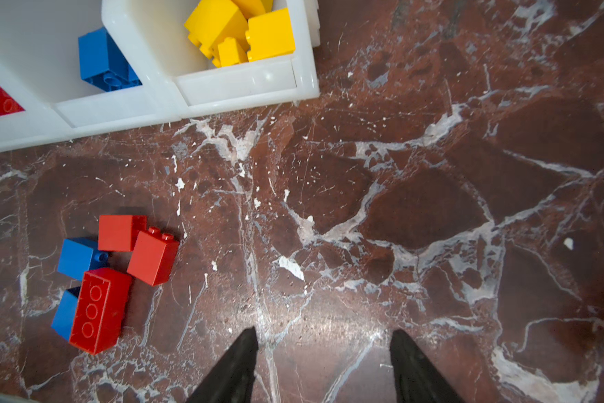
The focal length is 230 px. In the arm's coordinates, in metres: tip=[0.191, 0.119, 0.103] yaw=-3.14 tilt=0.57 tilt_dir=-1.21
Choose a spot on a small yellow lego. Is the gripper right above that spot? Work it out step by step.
Small yellow lego: pixel (270, 37)
Spot straight below the gripper: (345, 281)
Offset right in the picture ≈ -0.051 m
Offset up in the picture ≈ 0.175 m
Picture right, in the arm's axes = (cos(yaw), sin(yaw)) = (cos(-3.14), sin(-3.14)) = (-1.000, -0.002)
Picture up, in the arm's axes = (-sin(yaw), cos(yaw)) = (0.002, -1.000)
Move = offset right × picture right + offset up × picture up = -0.051 × (-1.000, -0.002) + 0.175 × (0.002, -1.000) = (0.051, -0.175) m
Target = tip + move = (0.191, 0.119) + (0.051, -0.175) = (0.242, -0.056) m
Length of the move = √(0.051² + (-0.175)²) = 0.182 m
Lined up (within 0.02 m)? 0.182 ≥ 0.02, so no
